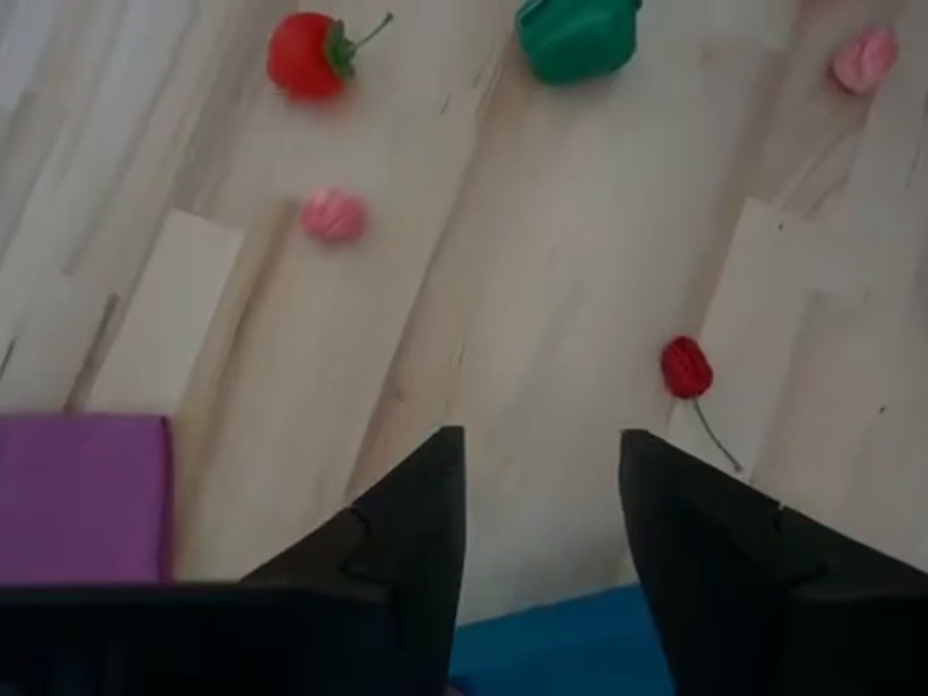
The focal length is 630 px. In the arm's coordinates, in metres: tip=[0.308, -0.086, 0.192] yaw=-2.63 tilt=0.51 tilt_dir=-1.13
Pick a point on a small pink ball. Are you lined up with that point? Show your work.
Small pink ball: at (333, 211)
Where the gripper would land: (492, 456)
Gap right in the image ≈ -0.079 m
Gap up in the image ≈ 0.119 m
Image right, in the arm's axes = (cos(yaw), sin(yaw)) = (cos(-2.63), sin(-2.63)) = (-0.872, -0.490)
Image up, in the arm's axes = (-sin(yaw), cos(yaw)) = (0.490, -0.872)
Move = gap right * image right + gap up * image up = -0.079 * (-0.872, -0.490) + 0.119 * (0.490, -0.872) = (0.127, -0.065) m
Goal = tip + move = (0.308, -0.086) + (0.127, -0.065) = (0.435, -0.151) m
Distance to move = sqrt(0.127^2 + (-0.065)^2) = 0.143 m
Lined up (within 0.02 m)? 0.143 >= 0.02, so no
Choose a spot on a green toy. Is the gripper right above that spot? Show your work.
Green toy: at (579, 31)
Where the gripper would land: (492, 456)
Gap right in the image ≈ 0.038 m
Gap up in the image ≈ 0.194 m
Image right, in the arm's axes = (cos(yaw), sin(yaw)) = (cos(-2.63), sin(-2.63)) = (-0.872, -0.490)
Image up, in the arm's axes = (-sin(yaw), cos(yaw)) = (0.490, -0.872)
Move = gap right * image right + gap up * image up = 0.038 * (-0.872, -0.490) + 0.194 * (0.490, -0.872) = (0.062, -0.188) m
Goal = tip + move = (0.308, -0.086) + (0.062, -0.188) = (0.370, -0.274) m
Distance to move = sqrt(0.062^2 + (-0.188)^2) = 0.198 m
Lined up (within 0.02 m)? 0.198 >= 0.02, so no
